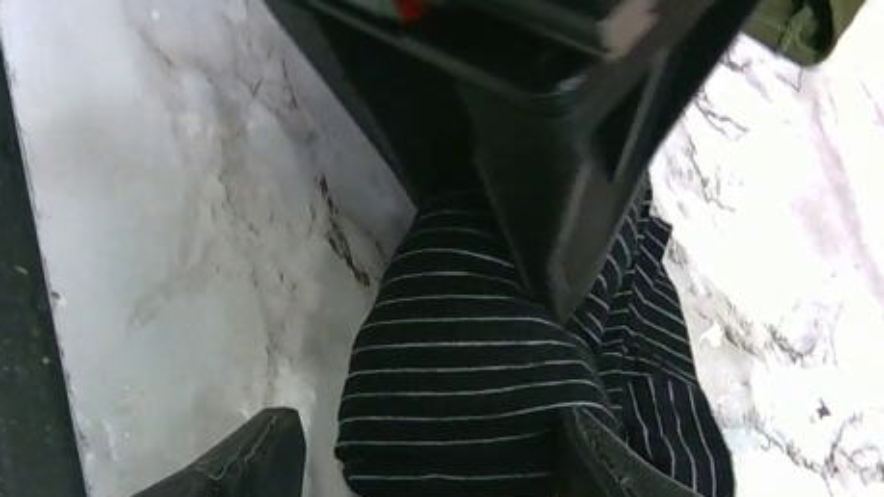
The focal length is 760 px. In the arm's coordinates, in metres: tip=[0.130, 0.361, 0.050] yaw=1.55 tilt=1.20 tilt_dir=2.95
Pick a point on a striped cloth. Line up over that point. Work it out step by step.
Striped cloth: at (463, 376)
Where the gripper would land: (428, 428)
Gap right in the image ≈ 0.006 m
Gap up in the image ≈ 0.010 m
Image right, in the arm's axes = (cos(yaw), sin(yaw)) = (cos(1.55), sin(1.55)) = (0.021, 1.000)
Image up, in the arm's axes = (-sin(yaw), cos(yaw)) = (-1.000, 0.021)
Move = gap right * image right + gap up * image up = 0.006 * (0.021, 1.000) + 0.010 * (-1.000, 0.021) = (-0.010, 0.006) m
Target = tip + move = (0.130, 0.361) + (-0.010, 0.006) = (0.120, 0.367) m
Distance to move = sqrt((-0.010)^2 + 0.006^2) = 0.012 m
Lined up before the move (within 0.02 m)? 0.012 < 0.02, so yes
